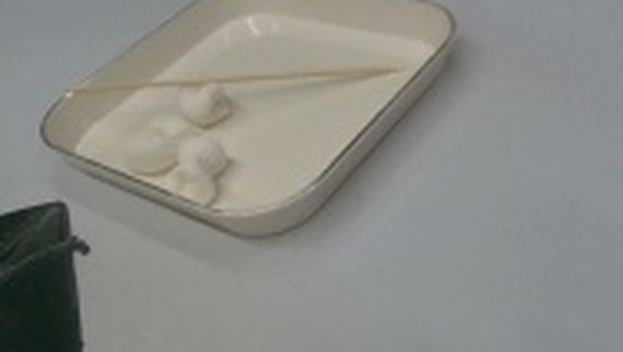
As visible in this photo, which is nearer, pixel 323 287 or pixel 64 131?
pixel 323 287

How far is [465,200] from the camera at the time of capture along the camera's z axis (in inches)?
10.00

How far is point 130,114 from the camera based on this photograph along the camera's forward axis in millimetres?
348

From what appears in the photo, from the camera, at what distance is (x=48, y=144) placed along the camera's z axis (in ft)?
1.04

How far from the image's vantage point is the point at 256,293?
24.4cm

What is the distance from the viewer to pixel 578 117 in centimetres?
27.4

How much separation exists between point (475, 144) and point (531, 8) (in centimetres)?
10.3

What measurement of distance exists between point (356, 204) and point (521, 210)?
0.06 metres

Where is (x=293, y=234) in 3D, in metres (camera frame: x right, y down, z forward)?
(-0.006, 0.021, 0.262)

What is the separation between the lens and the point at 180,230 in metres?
0.28

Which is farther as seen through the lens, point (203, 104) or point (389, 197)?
point (203, 104)

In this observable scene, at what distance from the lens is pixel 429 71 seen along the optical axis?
0.29 meters

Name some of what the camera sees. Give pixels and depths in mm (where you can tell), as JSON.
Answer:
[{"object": "thin wooden skewer", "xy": [243, 78], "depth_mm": 346}, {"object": "tray", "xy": [409, 71]}]

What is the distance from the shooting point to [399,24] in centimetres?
34.0

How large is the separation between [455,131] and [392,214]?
50 millimetres

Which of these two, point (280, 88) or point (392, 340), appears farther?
point (280, 88)

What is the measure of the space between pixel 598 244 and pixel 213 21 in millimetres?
242

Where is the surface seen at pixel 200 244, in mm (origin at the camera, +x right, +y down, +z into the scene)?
(-41, 25, 269)
